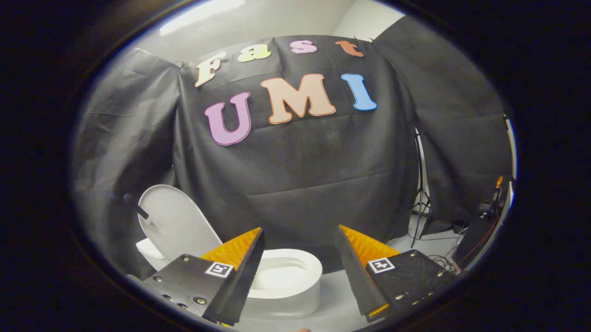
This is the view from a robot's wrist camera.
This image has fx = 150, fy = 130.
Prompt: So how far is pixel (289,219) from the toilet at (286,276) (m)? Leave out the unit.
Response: 0.384

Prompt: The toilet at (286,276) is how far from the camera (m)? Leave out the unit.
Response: 0.524

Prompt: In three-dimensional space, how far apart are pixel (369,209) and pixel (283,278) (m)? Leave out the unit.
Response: 0.649

